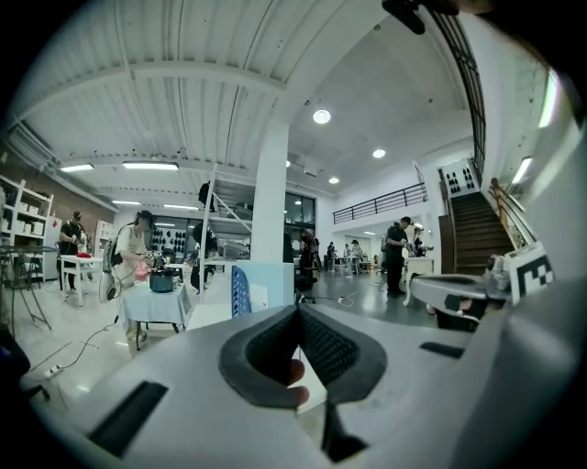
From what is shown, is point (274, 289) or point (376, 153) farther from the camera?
point (376, 153)

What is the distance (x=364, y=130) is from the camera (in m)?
4.189

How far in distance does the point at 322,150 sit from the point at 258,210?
5762mm

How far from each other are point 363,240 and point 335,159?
417.3 cm

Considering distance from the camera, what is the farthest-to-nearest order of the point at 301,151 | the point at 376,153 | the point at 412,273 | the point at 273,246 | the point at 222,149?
the point at 301,151 > the point at 376,153 > the point at 222,149 > the point at 412,273 > the point at 273,246

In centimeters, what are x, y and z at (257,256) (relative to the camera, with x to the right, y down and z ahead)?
(-32.6, 17.9, 114.2)

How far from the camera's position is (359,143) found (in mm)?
4859

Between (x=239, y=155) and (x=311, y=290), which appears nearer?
(x=239, y=155)

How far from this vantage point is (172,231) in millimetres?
4194

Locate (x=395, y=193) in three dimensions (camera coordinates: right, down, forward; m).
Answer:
(4.310, -1.828, 5.063)

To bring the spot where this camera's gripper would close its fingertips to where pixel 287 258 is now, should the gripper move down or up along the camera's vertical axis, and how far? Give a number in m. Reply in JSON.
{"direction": "down", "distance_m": 0.291}

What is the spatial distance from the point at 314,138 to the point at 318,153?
2.866 feet

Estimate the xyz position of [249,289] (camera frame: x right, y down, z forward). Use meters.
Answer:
(-0.140, 0.163, 0.396)

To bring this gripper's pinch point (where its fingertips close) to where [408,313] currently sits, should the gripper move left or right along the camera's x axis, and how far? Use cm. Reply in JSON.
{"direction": "right", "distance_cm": 160.7}

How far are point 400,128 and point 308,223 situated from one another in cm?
614.2

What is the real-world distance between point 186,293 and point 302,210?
22.129ft

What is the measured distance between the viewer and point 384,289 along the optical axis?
2887 mm

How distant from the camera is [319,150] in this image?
552.5cm

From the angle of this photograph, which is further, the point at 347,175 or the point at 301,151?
the point at 347,175

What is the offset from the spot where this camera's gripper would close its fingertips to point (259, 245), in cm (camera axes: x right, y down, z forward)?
(-31.9, 2.4, 104.1)

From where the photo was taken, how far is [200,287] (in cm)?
105.8

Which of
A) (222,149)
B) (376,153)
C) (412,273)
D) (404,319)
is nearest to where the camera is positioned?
(404,319)

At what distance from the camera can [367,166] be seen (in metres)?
5.939

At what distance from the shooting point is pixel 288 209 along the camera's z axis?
7.311 metres

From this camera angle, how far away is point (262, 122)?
160.8cm

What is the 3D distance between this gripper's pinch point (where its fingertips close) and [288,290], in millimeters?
232

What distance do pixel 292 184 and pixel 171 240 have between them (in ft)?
20.426
